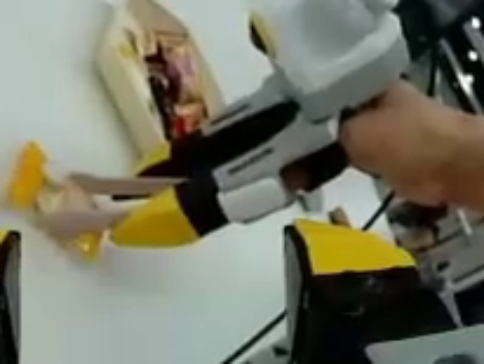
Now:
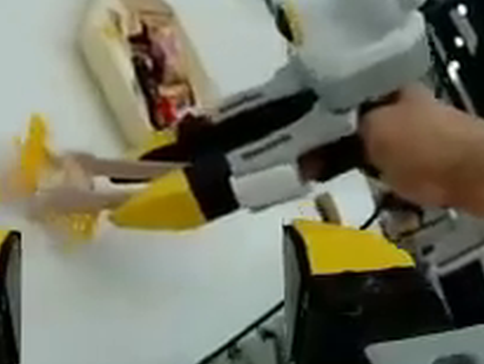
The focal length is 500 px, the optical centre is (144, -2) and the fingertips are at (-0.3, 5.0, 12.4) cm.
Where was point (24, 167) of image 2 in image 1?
[23, 189]
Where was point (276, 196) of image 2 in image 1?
[262, 208]
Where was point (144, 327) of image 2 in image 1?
[150, 338]
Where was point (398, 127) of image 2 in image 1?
[381, 133]
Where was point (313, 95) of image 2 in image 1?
[295, 105]
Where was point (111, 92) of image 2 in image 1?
[128, 111]
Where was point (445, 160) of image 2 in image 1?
[432, 160]
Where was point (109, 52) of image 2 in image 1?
[125, 72]
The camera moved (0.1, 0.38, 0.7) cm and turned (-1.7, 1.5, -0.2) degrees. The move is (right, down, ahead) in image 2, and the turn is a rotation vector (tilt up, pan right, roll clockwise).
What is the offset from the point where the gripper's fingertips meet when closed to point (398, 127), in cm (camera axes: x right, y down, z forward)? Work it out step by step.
Match in image 1: (381, 133)
Lens distortion: too large to triangulate
Depth by eye ≈ 22.3 cm
Right of the camera ≈ 12.8 cm
Down from the camera ≈ 6.5 cm
Offset = (right, down, depth) - fingertips = (12.8, 6.5, 22.3) - (-0.3, 5.0, 12.4) = (13.1, 1.5, 9.9) cm
Between the fingers? no
